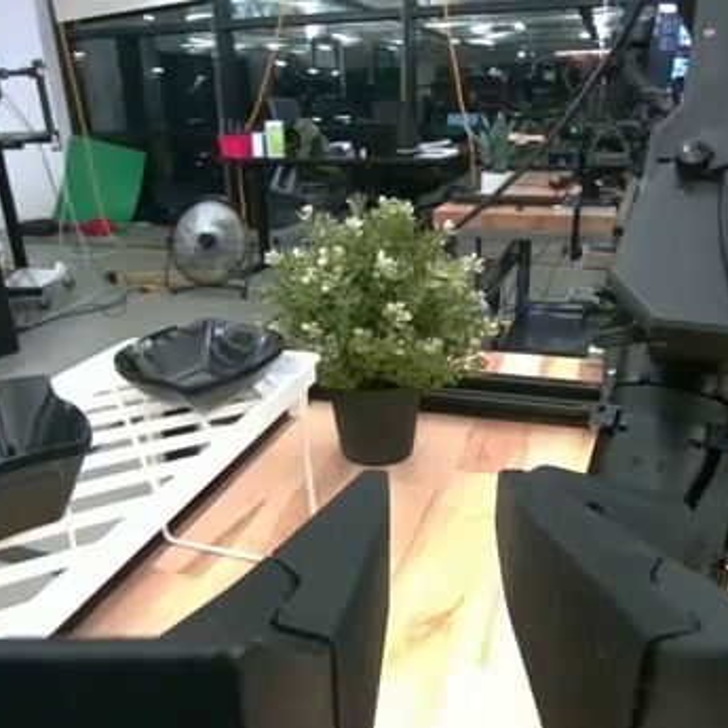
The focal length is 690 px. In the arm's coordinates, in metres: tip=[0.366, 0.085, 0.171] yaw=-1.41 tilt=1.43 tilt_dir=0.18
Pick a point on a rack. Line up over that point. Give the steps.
Rack: at (157, 475)
Where the gripper would land: below the picture
Gap right in the picture ≈ -0.116 m
Gap up in the picture ≈ 0.152 m
Picture right, in the arm's axes = (cos(yaw), sin(yaw)) = (cos(-1.41), sin(-1.41)) = (0.160, -0.987)
Picture up, in the arm's axes = (-sin(yaw), cos(yaw)) = (0.987, 0.160)
Move = gap right × picture right + gap up × picture up = -0.116 × (0.160, -0.987) + 0.152 × (0.987, 0.160) = (0.131, 0.139) m
Target = tip + move = (0.366, 0.085) + (0.131, 0.139) = (0.497, 0.224) m
Distance to move = √(0.131² + 0.139²) = 0.191 m
Lined up before the move (within 0.02 m)? 0.191 ≥ 0.02, so no
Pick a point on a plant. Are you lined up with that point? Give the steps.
Plant: at (376, 304)
Where the gripper would land: below the picture
Gap right in the picture ≈ -0.028 m
Gap up in the picture ≈ 0.394 m
Picture right, in the arm's axes = (cos(yaw), sin(yaw)) = (cos(-1.41), sin(-1.41)) = (0.160, -0.987)
Picture up, in the arm's axes = (-sin(yaw), cos(yaw)) = (0.987, 0.160)
Move = gap right × picture right + gap up × picture up = -0.028 × (0.160, -0.987) + 0.394 × (0.987, 0.160) = (0.384, 0.091) m
Target = tip + move = (0.366, 0.085) + (0.384, 0.091) = (0.750, 0.176) m
Distance to move = √(0.384² + 0.091²) = 0.395 m
Lined up (within 0.02 m)? 0.395 ≥ 0.02, so no
